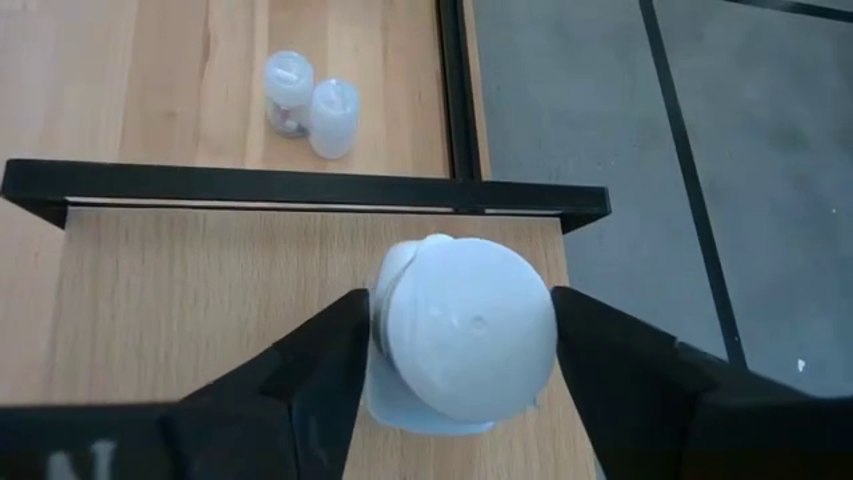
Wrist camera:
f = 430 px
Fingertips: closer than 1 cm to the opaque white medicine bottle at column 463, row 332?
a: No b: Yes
a

